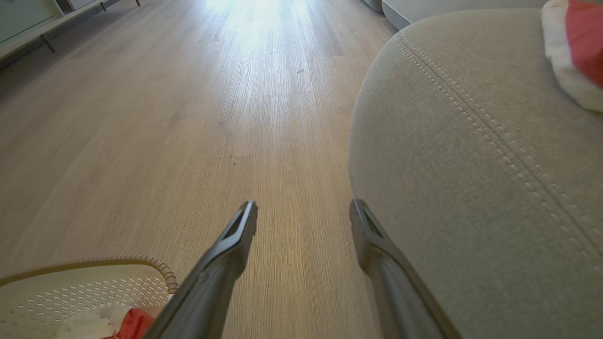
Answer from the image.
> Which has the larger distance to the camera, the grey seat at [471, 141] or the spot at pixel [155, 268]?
The spot at pixel [155, 268].
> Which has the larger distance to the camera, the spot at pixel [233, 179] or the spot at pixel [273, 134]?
The spot at pixel [273, 134].
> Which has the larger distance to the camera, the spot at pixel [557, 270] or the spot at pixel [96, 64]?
The spot at pixel [96, 64].
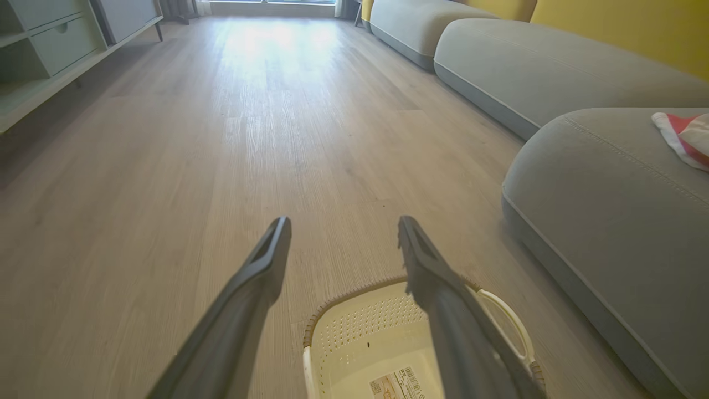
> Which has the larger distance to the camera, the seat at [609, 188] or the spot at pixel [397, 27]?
The spot at pixel [397, 27].
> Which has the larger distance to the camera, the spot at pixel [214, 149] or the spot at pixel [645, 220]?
The spot at pixel [214, 149].
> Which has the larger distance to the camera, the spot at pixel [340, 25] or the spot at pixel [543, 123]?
The spot at pixel [340, 25].
